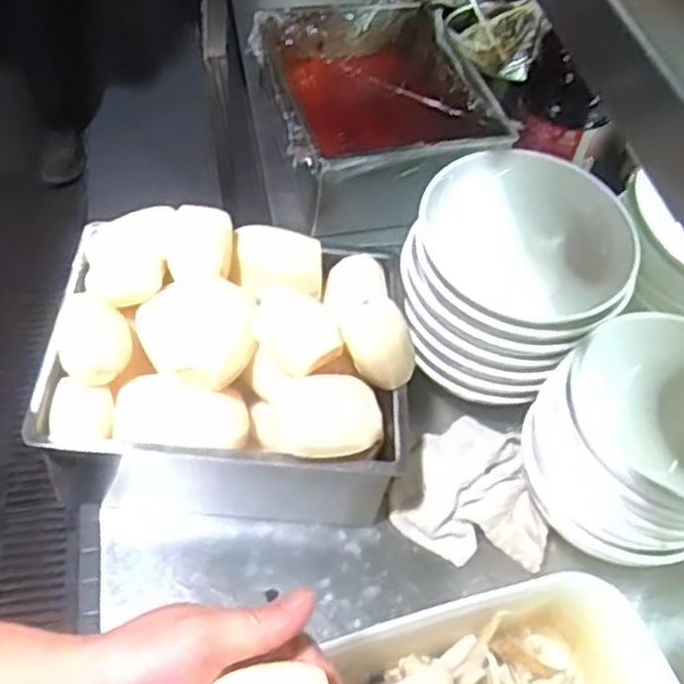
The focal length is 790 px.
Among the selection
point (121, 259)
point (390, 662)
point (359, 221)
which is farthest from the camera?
point (359, 221)

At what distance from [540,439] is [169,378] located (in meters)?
0.323

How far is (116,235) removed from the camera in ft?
2.247

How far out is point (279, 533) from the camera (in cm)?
70.5

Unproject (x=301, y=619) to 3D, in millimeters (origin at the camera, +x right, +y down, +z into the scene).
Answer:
(-20, 134, 389)

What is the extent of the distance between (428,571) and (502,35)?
0.731 m

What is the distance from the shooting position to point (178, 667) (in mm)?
369

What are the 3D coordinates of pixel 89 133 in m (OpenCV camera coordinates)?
(-0.645, -0.531, 1.983)

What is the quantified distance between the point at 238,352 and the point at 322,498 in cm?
17.2

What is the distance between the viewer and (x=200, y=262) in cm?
65.7

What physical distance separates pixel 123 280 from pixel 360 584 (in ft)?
1.080

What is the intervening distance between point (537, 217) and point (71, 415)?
0.464 meters

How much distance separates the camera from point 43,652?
364 mm

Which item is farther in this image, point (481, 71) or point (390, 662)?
point (481, 71)

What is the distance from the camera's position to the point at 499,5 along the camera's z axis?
3.574 feet

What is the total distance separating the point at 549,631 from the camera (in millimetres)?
663

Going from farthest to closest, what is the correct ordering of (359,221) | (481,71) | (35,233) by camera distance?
(35,233) → (481,71) → (359,221)

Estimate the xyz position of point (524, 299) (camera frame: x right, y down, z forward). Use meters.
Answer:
(0.169, -0.040, 0.746)

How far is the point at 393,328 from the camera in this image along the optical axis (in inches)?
25.39

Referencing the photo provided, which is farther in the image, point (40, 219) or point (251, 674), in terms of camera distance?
point (40, 219)

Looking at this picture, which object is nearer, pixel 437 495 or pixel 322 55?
pixel 437 495

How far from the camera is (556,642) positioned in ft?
2.194

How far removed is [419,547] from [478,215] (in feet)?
1.026
